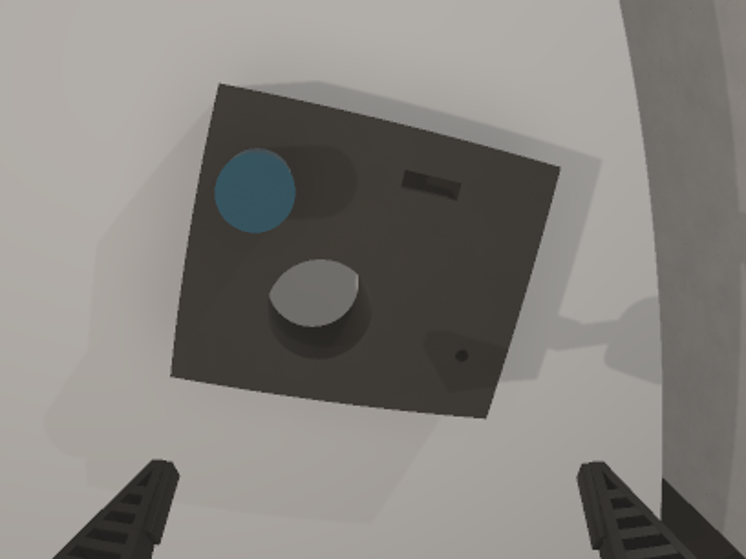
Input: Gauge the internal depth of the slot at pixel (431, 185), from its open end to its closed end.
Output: 1 cm
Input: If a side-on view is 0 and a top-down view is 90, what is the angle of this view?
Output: 71 degrees
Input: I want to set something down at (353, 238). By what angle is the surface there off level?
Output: 0 degrees
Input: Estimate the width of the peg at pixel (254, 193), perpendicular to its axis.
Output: 3 cm
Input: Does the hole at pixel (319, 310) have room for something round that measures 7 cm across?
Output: no
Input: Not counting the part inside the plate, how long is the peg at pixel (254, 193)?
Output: 2 cm
